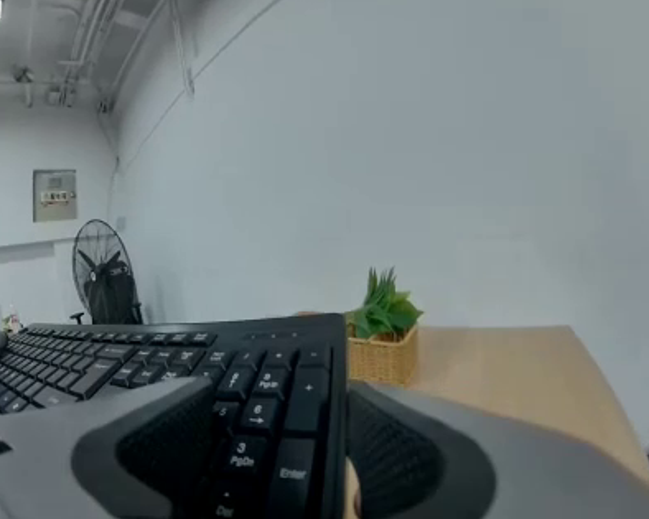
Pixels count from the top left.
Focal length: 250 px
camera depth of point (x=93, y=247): 1.3 m
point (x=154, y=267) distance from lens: 1.7 m
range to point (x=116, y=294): 1.3 m
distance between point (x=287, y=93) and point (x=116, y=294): 1.7 m
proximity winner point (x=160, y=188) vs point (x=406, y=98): point (x=406, y=98)
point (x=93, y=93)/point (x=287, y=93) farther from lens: point (x=93, y=93)
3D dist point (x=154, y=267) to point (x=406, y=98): 2.0 m
